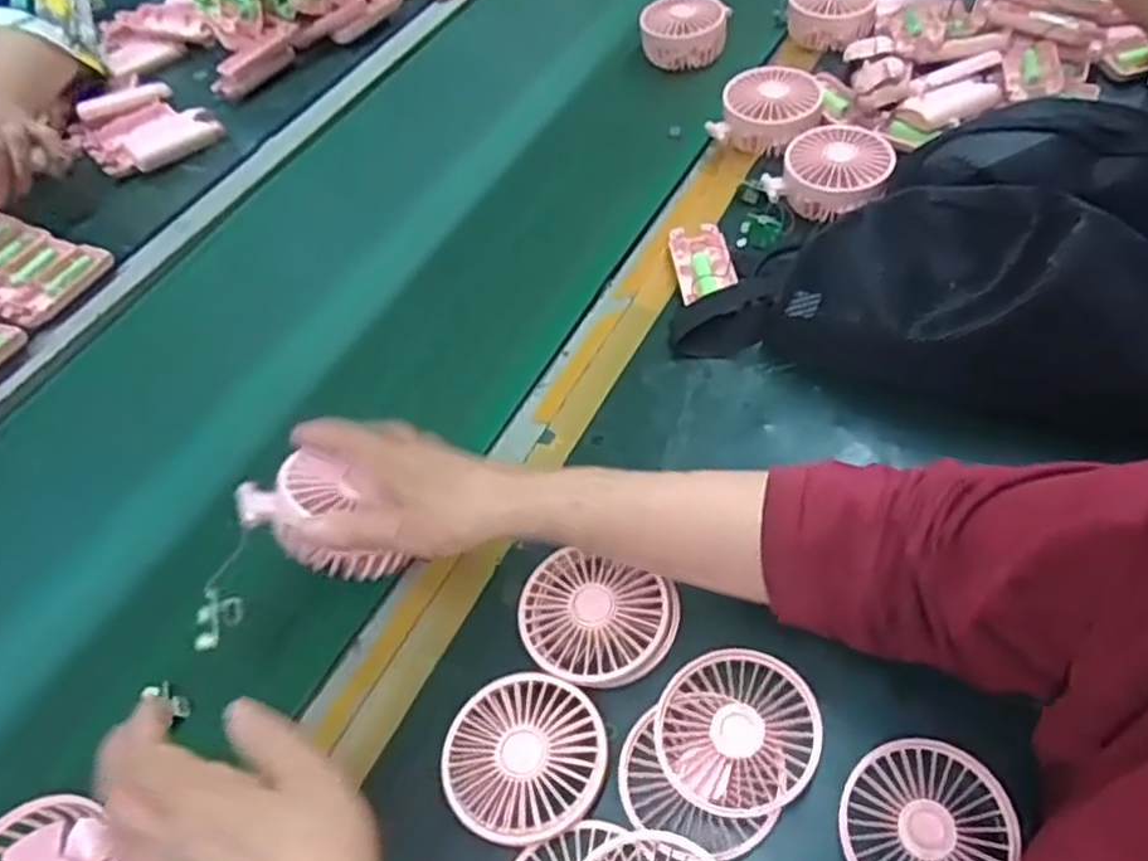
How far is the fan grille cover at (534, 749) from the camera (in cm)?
42.9
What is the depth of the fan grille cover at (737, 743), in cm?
43.3
